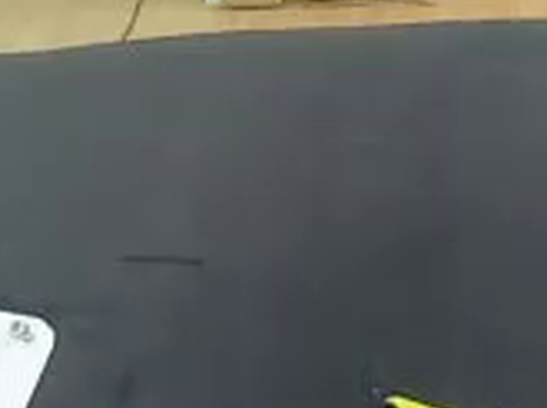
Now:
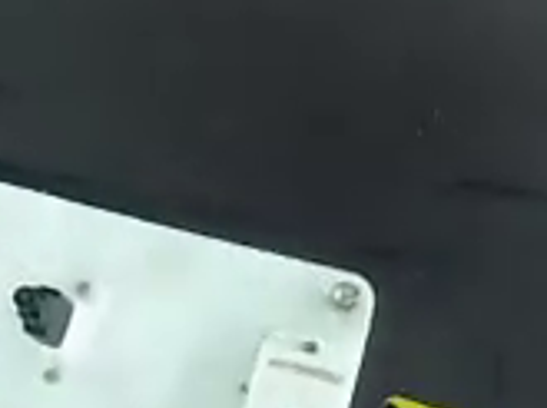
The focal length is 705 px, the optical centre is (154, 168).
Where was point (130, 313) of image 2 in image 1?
out of view
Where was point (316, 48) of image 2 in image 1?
[72, 193]
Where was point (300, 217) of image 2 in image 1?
[37, 298]
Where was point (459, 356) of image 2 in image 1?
[118, 376]
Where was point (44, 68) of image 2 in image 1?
out of view
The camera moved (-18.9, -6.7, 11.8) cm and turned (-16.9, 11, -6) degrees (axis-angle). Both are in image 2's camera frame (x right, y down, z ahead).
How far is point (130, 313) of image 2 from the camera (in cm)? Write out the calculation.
Match in image 1: out of view, so can't triangulate
Depth by eye ≈ 23.0 cm
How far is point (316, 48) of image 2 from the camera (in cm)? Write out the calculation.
Match in image 1: (72, 193)
Lens distortion: small
Without the rotation = (72, 193) rotated by (16.9, -11, 6) degrees = (-67, -40)
Parallax in x = -67 − 316 = -383 px
Pixels from centre = -67 − 154 = -221 px
Depth = (focal length × move right − pixels from centre × move ahead) / parallax = (705 × (-18.9) − (-221) × 11.8) / (-383) = (-13324.5 − (-2607.8)) / (-383) = -10716.7 / (-383) = 28.0 cm
